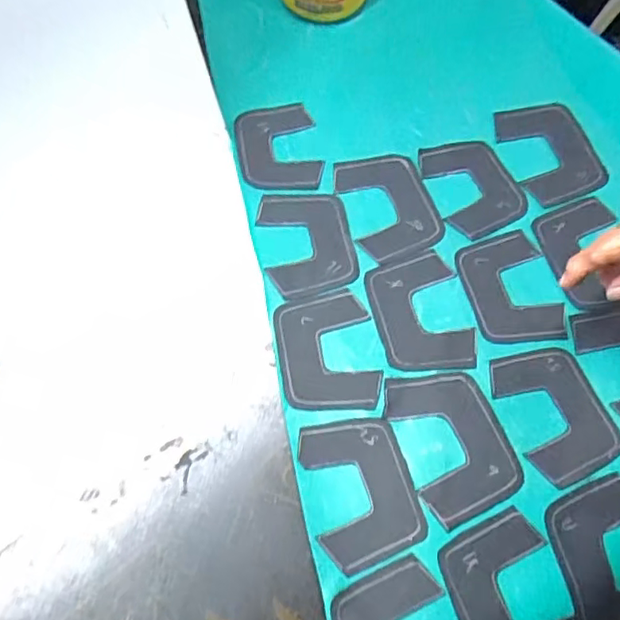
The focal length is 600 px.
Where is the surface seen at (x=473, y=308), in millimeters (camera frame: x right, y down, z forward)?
(137, -1, 503)

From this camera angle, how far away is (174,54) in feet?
1.707

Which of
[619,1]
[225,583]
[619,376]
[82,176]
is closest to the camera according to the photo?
[225,583]

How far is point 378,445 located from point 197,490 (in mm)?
138

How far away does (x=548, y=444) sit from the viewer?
45.3 centimetres

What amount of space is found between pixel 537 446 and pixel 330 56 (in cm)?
44.5

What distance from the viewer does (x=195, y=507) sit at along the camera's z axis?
436 millimetres

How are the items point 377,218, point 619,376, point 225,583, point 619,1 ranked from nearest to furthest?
point 225,583 → point 619,376 → point 377,218 → point 619,1

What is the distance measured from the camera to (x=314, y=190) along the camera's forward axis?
0.549 m

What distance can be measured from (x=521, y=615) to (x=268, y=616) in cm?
17.2

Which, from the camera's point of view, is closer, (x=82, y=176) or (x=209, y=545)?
(x=209, y=545)

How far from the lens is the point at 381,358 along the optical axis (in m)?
0.481

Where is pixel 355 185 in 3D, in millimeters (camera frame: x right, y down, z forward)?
(42, -114, 553)

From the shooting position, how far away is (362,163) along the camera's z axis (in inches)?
21.98

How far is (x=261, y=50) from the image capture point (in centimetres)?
63.7

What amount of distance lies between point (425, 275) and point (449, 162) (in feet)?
0.387

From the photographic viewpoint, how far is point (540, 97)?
22.64 inches

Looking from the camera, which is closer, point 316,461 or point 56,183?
point 316,461

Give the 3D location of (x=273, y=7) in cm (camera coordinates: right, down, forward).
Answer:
(-3.9, -32.9, 65.6)

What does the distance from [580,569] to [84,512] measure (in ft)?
1.176

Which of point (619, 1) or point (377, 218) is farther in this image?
point (619, 1)

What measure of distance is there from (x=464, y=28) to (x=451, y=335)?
33.8 cm

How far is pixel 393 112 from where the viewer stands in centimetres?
59.3
